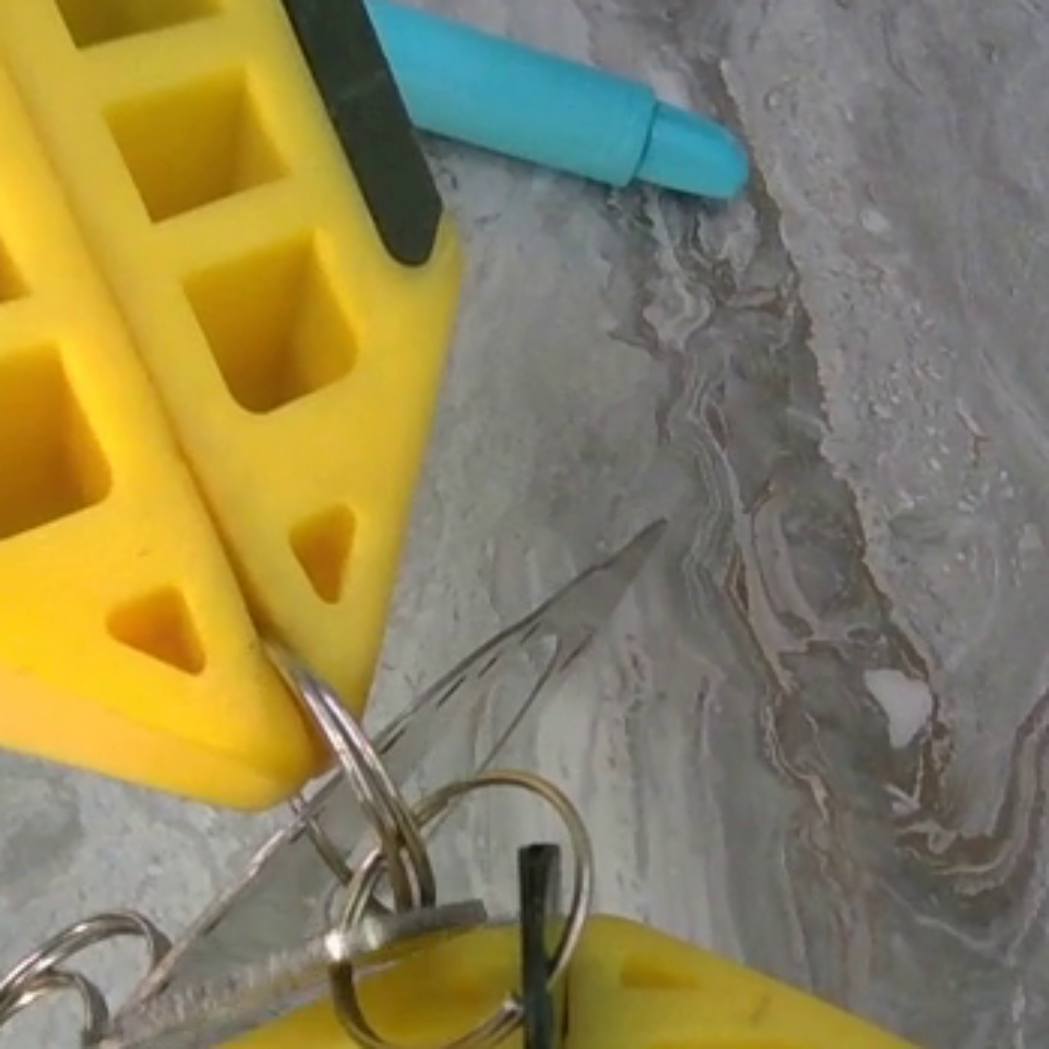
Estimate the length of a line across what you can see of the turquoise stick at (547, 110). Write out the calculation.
Actual size ≈ 3.1 cm
Edge pixels: (530, 161), (564, 62)
Apparent size = sqrt((564 - 530)^2 + (161 - 62)^2) = 105 px
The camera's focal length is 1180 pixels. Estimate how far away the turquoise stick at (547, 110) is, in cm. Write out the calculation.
Distance from the camera = focal length * actual size / apparent size = 1180 * 3.1 / 105 = 34.8 cm
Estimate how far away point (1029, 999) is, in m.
0.276
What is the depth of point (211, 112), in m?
0.080
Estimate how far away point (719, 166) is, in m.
0.370
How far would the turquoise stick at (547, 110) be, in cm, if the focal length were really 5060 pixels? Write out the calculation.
Distance from the camera = focal length * actual size / apparent size = 5060 * 3.1 / 105 = 149.4 cm
